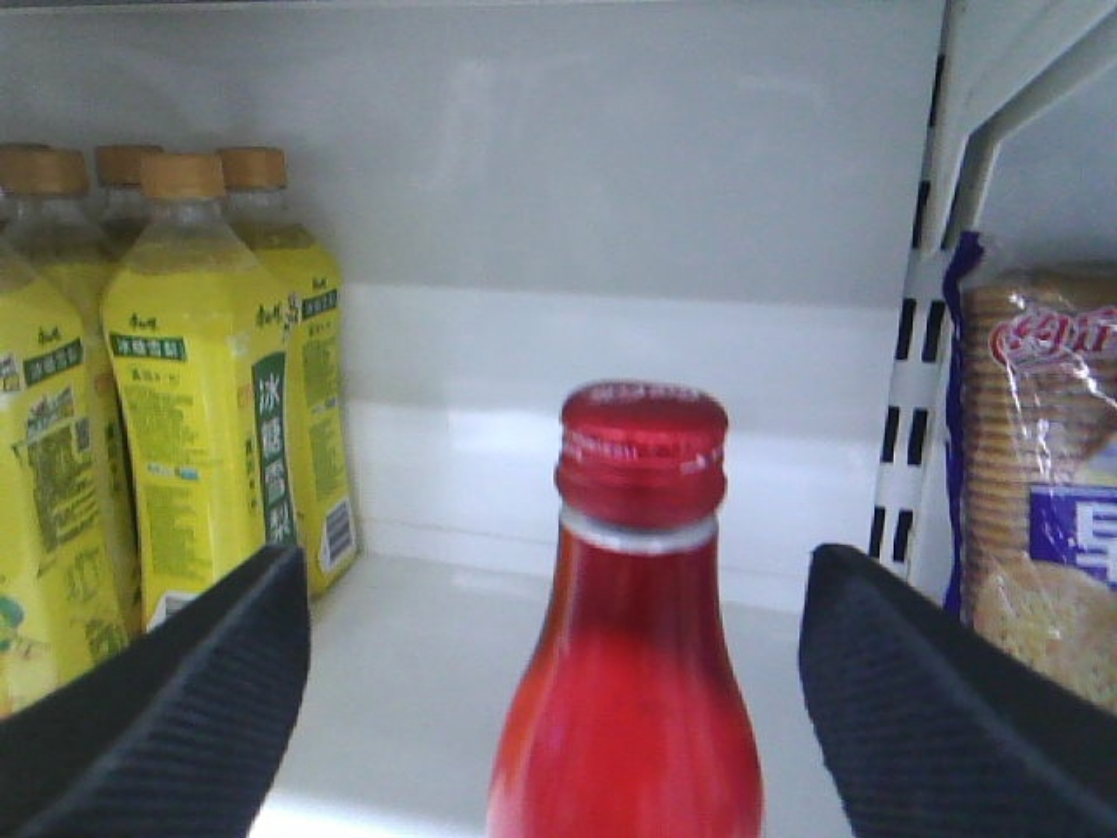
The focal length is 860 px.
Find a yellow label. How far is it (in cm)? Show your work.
Pixel: (308, 271)
Opposite edges: (295, 248), (343, 568)
Size in pixels = sqrt((343 - 295)^2 + (568 - 248)^2) = 324 px
True size ≈ 16.9 cm
Distance from the camera = focal length * true size / size in pixels = 860 * 16.9 / 324 = 44.9 cm
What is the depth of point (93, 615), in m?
0.334
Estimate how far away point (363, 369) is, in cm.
45.5
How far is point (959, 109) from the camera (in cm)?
32.2
